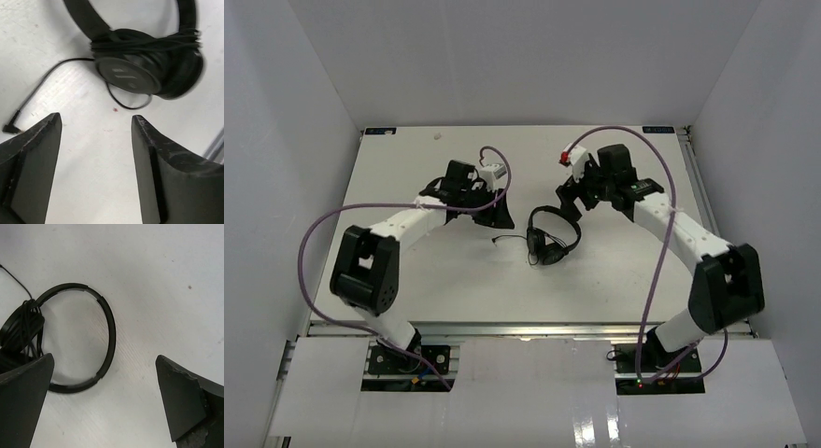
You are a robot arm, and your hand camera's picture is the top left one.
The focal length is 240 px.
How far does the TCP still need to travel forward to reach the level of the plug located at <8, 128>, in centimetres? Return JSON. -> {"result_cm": 2.7}
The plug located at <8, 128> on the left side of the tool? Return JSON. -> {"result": true}
